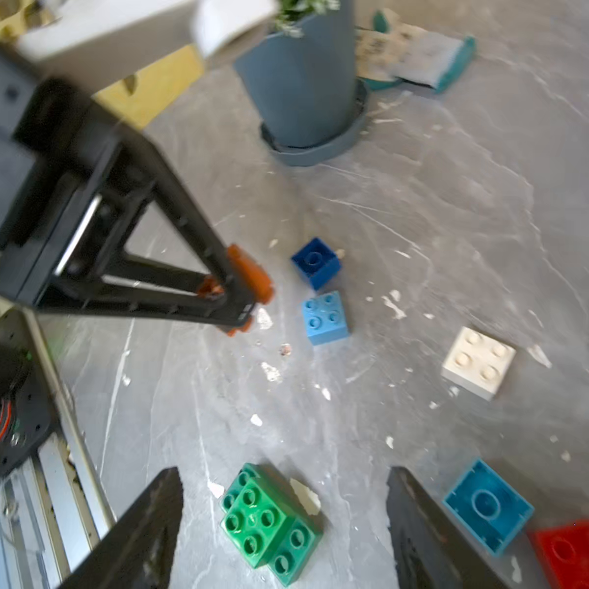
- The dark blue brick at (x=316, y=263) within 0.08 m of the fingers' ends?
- no
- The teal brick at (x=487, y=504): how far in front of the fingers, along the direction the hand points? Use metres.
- Looking down the gripper's axis, the fingertips are behind the teal brick at (x=487, y=504) by 0.051 m.
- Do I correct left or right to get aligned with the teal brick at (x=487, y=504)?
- The side of the gripper that the teal brick at (x=487, y=504) is on is the right.
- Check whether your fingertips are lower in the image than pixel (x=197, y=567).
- No.
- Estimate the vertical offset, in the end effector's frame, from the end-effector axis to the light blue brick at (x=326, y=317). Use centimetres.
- In the end effector's frame, the vertical correction needed to align with the light blue brick at (x=326, y=317) is 4.0 cm down.
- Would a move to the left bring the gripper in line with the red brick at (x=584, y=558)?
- no
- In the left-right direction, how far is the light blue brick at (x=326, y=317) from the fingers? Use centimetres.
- Centering the tool tip on the light blue brick at (x=326, y=317) calls for a sideways translation of 3.6 cm to the right.
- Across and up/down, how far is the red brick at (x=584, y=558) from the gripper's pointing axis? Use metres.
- The in-plane displacement from the gripper axis to the red brick at (x=584, y=558) amounts to 0.145 m to the right and 0.087 m down.
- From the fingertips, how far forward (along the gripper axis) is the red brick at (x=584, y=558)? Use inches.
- The gripper's remaining advance to be level with the red brick at (x=584, y=558) is 1.1 in.
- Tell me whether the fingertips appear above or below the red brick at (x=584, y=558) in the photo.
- In the photo, the fingertips are above the red brick at (x=584, y=558).
